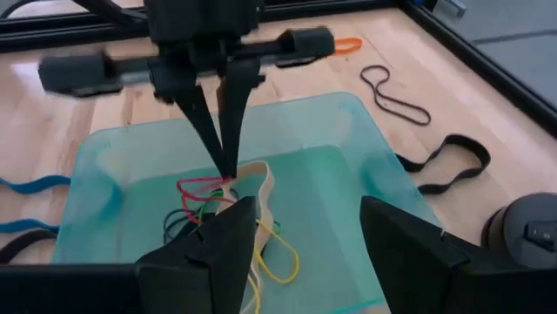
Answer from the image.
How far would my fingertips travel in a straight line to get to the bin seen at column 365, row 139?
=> My estimate: 179 mm.
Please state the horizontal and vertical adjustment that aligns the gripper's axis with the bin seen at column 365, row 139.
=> Move 71 mm to the right and 21 mm down.
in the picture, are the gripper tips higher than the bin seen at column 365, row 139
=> No.
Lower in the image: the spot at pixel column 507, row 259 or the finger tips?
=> In the image, the spot at pixel column 507, row 259 appears lower than the finger tips.
